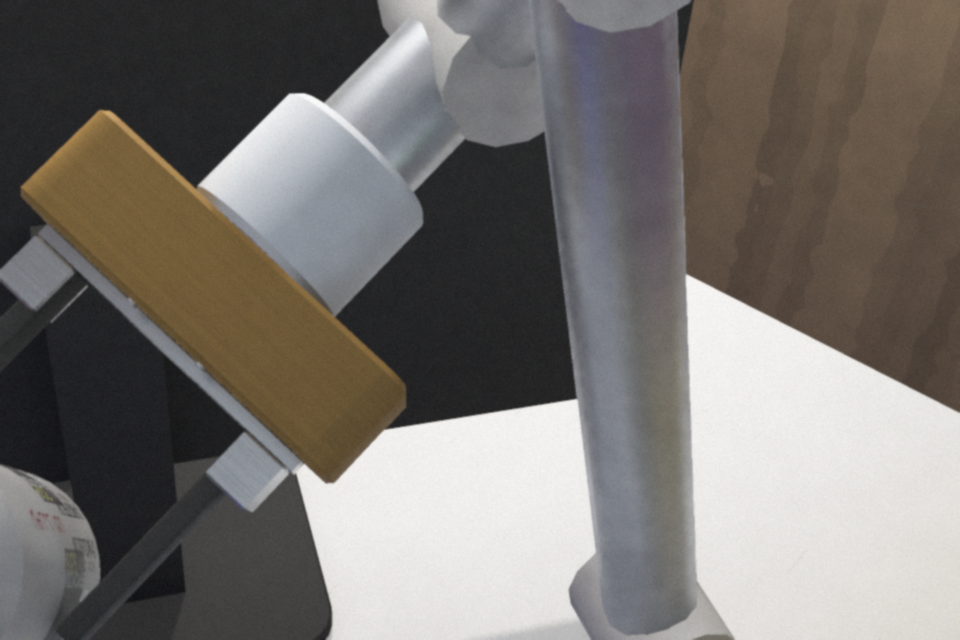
(1) Depth of the point at (224, 490) from the viewer, in cm? Leave out the unit.
Solution: 54.8
(2) Tell me: the point at (731, 376) or the point at (267, 274), which is nearer the camera?
Solution: point at (267, 274)
(3) Is it the point at (614, 322) or the point at (145, 636) that's farther from the camera?
Solution: point at (145, 636)
(4) Give me the depth of the point at (157, 625). Give it in cm. Leave out the unit.
Solution: 89.3
(5) Compute the depth of the point at (194, 465) in camera coordinates. Give it in cm. Leave out the unit.
Solution: 98.5
(6) what is distance between the point at (157, 625) and the point at (194, 465)
Give it in cm. Leave out the unit.
Solution: 12.5
(7) Length of the straight line joining the point at (224, 490) and the point at (145, 636), in cm? Leave out the unit.
Solution: 37.5
